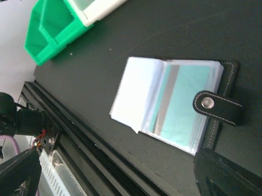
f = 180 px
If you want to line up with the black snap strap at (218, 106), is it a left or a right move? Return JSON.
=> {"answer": "right"}
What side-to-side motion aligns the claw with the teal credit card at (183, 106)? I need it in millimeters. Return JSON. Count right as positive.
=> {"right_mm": 72}
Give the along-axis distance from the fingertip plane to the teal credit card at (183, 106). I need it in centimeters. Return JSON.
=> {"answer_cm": 9.9}
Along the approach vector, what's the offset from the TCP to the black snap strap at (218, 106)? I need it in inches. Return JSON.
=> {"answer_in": 2.5}
